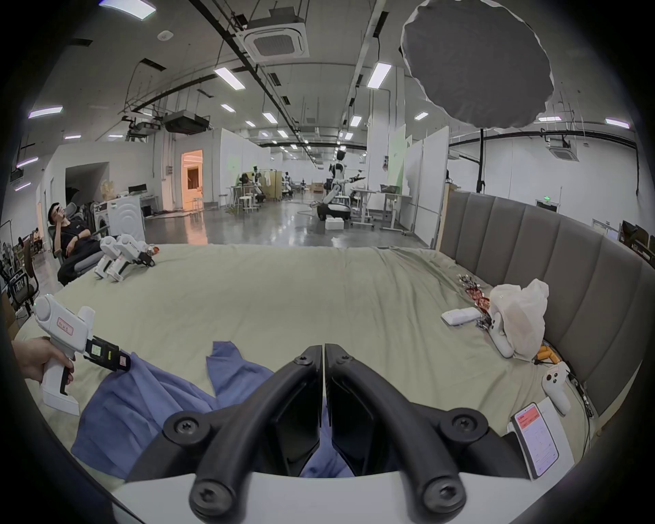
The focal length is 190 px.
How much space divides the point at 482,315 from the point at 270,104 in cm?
788.3

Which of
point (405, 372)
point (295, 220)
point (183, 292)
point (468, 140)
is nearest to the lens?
point (405, 372)

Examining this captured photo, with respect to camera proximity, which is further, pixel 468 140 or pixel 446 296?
pixel 468 140

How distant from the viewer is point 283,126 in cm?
608.6

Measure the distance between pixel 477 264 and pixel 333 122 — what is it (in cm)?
758.7

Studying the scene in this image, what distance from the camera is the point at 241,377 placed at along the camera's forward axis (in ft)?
0.898

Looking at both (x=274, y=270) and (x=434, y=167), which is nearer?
(x=274, y=270)

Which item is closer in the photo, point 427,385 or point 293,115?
point 427,385

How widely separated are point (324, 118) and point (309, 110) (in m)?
0.676

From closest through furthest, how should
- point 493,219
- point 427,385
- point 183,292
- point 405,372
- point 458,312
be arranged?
point 427,385, point 405,372, point 458,312, point 183,292, point 493,219

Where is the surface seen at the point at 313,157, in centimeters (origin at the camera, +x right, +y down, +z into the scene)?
(-53.0, -370.5, 620.7)

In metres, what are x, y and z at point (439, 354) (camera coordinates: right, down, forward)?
(0.233, 0.192, 0.334)

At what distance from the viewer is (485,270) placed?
1.979ft

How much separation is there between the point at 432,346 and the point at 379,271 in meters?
0.382

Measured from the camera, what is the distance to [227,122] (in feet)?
17.956

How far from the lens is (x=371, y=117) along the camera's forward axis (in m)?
4.653

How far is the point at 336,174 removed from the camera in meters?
3.588

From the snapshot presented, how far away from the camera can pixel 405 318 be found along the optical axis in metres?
0.451

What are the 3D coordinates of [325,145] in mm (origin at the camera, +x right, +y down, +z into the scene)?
(-85, -4213, 6168)

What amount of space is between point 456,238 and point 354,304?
2.167ft

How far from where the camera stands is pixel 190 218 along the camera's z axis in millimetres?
4473

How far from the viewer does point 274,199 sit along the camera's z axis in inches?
256.86

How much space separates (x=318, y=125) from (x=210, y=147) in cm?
404.3
